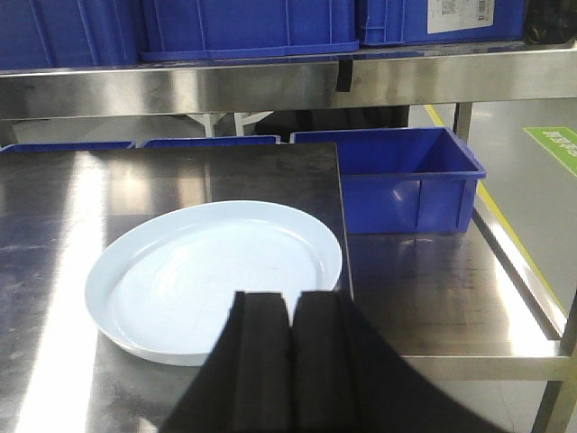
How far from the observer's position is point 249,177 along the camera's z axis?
20.39 inches

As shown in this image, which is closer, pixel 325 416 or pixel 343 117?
pixel 325 416

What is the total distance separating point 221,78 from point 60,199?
0.235 m

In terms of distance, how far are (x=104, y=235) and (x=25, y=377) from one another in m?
0.156

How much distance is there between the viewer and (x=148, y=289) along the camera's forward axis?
13.46 inches

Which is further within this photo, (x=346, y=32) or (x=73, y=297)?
(x=346, y=32)

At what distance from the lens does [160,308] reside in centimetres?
32.3

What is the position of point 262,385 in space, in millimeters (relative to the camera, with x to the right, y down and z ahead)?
(-5, 34, 82)

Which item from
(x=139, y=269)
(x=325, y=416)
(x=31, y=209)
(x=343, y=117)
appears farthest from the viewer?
(x=343, y=117)

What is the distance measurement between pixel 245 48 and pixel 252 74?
15.5cm

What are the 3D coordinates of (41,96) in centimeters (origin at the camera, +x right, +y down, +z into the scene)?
(-32.9, -14.0, 60.3)

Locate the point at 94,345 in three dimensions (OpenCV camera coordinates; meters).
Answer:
(-0.128, 0.095, 0.298)

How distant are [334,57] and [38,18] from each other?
1.319ft

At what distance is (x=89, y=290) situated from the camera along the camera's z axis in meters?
0.321

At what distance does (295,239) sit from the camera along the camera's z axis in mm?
375

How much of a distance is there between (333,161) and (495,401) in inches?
37.16

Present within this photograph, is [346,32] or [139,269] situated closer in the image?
[139,269]

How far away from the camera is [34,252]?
40.1 centimetres

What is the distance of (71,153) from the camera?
60.1 centimetres

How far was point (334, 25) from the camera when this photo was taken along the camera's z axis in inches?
23.51

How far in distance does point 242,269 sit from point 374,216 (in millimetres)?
783

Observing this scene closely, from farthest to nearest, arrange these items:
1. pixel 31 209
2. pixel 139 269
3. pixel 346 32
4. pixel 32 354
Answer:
1. pixel 346 32
2. pixel 31 209
3. pixel 139 269
4. pixel 32 354

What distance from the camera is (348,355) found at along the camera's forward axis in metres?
0.089
